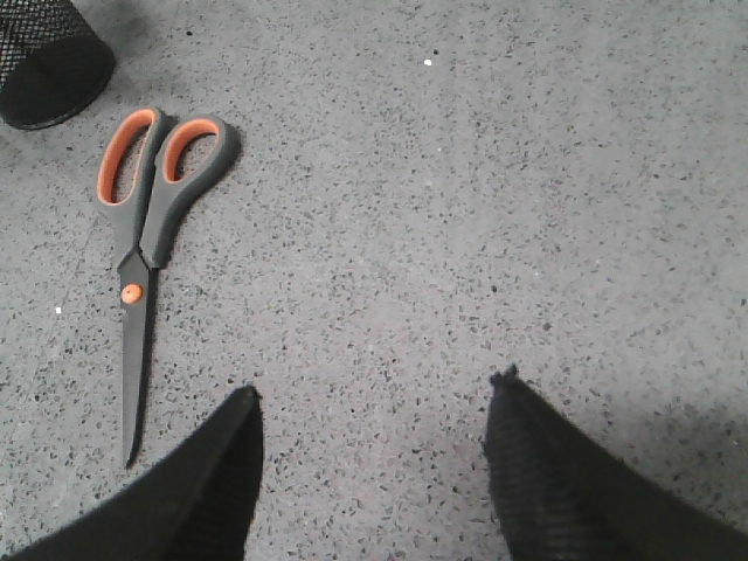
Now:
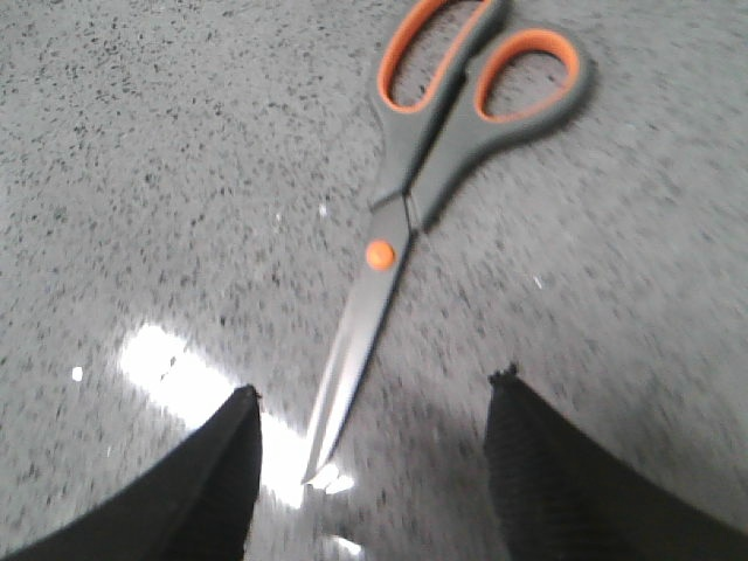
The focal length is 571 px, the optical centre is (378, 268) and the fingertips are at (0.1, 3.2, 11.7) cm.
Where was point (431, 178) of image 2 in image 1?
[151, 232]
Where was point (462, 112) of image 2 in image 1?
[158, 186]
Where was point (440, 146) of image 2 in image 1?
[150, 211]
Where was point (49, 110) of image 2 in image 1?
out of view
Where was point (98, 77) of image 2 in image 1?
out of view
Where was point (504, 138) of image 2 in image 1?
[190, 188]
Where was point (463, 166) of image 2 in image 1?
[169, 216]
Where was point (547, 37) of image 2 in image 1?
[198, 123]
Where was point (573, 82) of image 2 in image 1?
[219, 139]
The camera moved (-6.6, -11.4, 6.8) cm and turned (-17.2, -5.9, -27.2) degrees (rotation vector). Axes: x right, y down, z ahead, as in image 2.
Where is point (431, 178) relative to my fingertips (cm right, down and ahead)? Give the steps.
Match in image 1: (151, 232)
Lens distortion: small
With the camera's turn undone = (151, 232) rotated by (17.2, 5.9, 27.2) degrees = (282, -34)
Parallax in y = -34 - 178 = -212 px
Pixels from centre = -34 - 268 = -302 px
Depth = (focal length * move down - pixels from centre * move ahead) / parallax = (571 * (-11.4) - (-302) * 6.8) / (-212) = (-6509.4 - (-2053.6)) / (-212) = -4455.8 / (-212) = 21.0 cm
Right of the camera = (x - centre x) * depth / focal length = (431 - 378) * 21.0 / 571 = 1.9 cm
Down from the camera = (y - centre y) * depth / focal length = (178 - 268) * 21.0 / 571 = -3.3 cm
Offset = (right, down, depth) - fingertips = (1.9, -3.3, 21.0) - (0.1, 3.2, 11.7) = (1.8, -6.5, 9.3) cm
Between the fingers? no
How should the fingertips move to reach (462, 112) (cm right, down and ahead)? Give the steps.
Match in image 1: (158, 186)
Lens distortion: small
With the camera's turn undone = (158, 186) rotated by (17.2, 5.9, 27.2) degrees = (308, -81)
Parallax in y = -81 - 112 = -193 px
Pixels from centre = -81 - 268 = -349 px
Depth = (focal length * move down - pixels from centre * move ahead) / parallax = (571 * (-11.4) - (-349) * 6.8) / (-193) = (-6509.4 - (-2373.2)) / (-193) = -4136.2 / (-193) = 21.4 cm
Right of the camera = (x - centre x) * depth / focal length = (462 - 378) * 21.4 / 571 = 3.1 cm
Down from the camera = (y - centre y) * depth / focal length = (112 - 268) * 21.4 / 571 = -5.8 cm
Offset = (right, down, depth) - fingertips = (3.1, -5.8, 21.4) - (0.1, 3.2, 11.7) = (3.0, -9.0, 9.7) cm
Between the fingers? no
